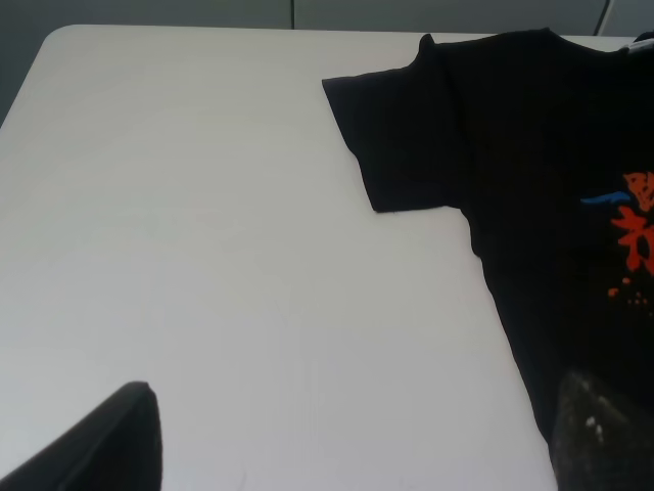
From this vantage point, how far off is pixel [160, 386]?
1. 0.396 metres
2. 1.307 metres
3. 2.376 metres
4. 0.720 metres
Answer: 1
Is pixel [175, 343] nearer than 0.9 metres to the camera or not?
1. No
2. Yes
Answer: 2
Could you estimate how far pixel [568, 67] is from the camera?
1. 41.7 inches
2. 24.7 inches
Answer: 2
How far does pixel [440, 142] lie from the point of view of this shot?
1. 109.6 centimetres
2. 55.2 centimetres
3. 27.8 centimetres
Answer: 2
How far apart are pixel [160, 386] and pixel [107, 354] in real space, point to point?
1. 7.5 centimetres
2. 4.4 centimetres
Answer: 2
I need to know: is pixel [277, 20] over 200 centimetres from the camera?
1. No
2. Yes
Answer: 1
